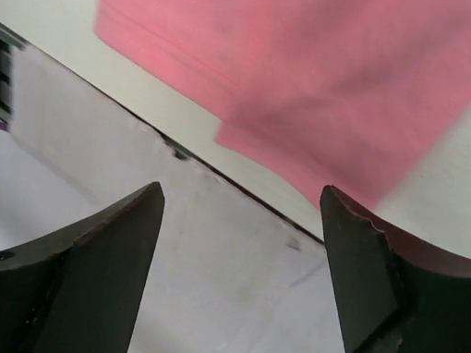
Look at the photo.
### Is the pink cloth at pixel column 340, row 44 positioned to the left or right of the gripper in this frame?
Right

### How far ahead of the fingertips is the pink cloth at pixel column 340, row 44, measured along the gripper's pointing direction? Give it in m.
~0.075 metres

